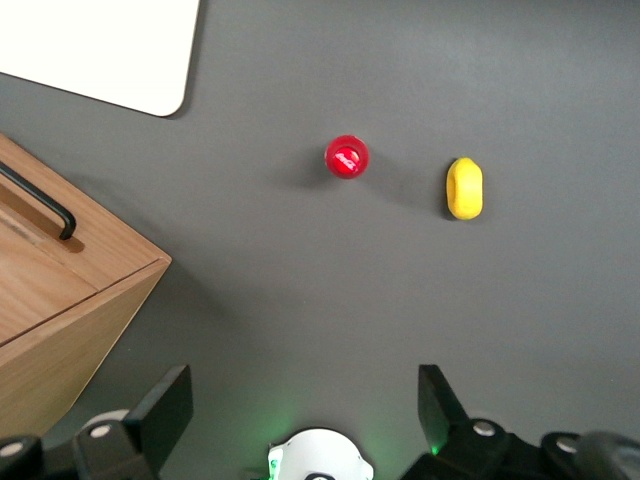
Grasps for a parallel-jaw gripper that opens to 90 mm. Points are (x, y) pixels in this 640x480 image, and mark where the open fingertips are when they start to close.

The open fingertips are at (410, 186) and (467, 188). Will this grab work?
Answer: No

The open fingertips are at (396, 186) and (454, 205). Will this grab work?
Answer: No

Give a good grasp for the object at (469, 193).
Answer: [[440, 188], [483, 187]]

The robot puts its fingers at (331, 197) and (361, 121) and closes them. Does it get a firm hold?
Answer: Yes

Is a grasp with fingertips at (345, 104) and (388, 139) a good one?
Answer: No

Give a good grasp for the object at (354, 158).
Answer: [[317, 154], [371, 157]]

